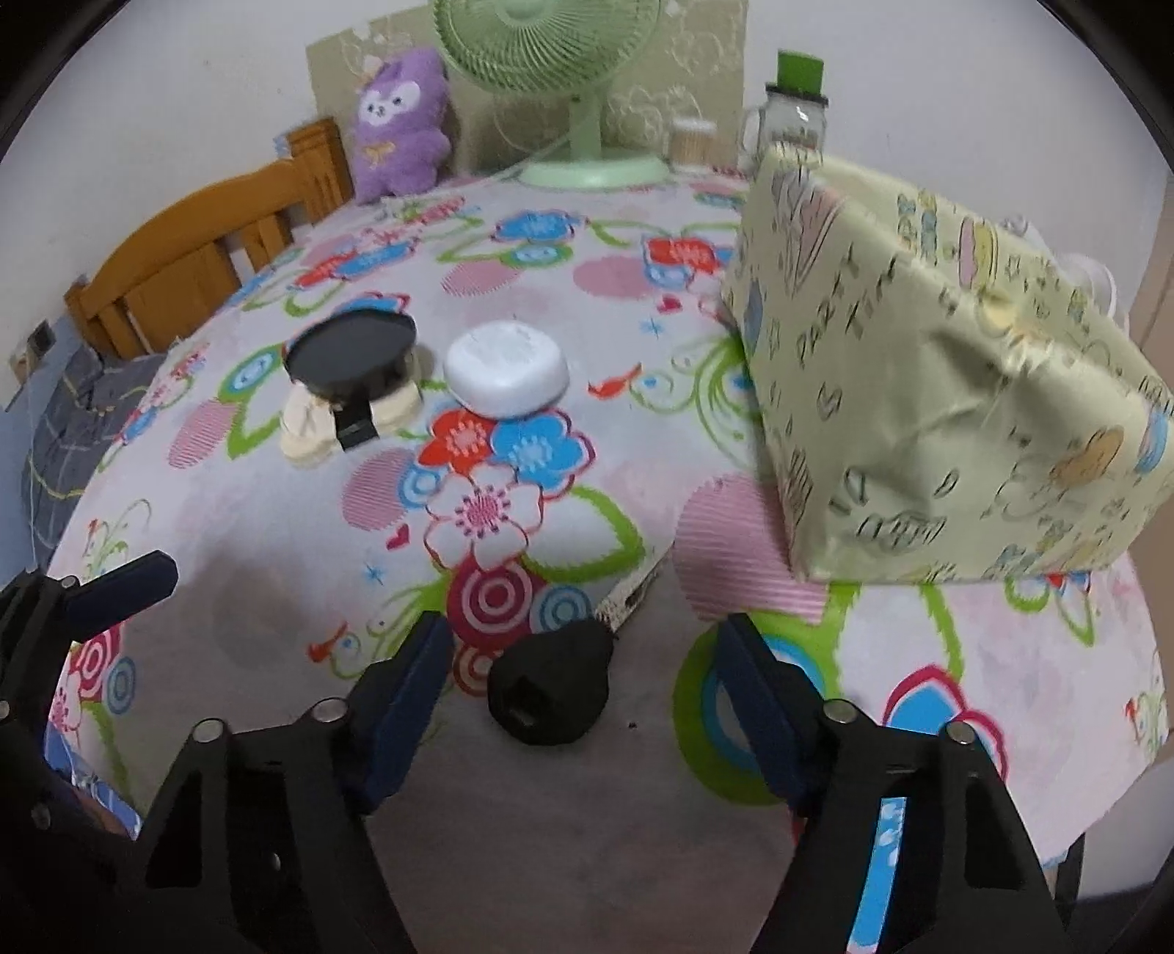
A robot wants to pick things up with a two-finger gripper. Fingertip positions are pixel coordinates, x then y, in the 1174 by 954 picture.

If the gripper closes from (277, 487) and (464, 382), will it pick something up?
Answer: No

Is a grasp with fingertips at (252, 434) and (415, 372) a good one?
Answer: No

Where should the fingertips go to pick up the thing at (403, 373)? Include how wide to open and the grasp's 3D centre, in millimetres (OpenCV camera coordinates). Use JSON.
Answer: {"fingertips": [[268, 434], [429, 343]], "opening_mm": 90, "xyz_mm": [-111, -55, 187]}

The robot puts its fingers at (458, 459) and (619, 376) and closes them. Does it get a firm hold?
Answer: No

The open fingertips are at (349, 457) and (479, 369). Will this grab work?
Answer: No

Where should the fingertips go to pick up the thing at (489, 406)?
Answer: [[442, 424], [563, 344]]

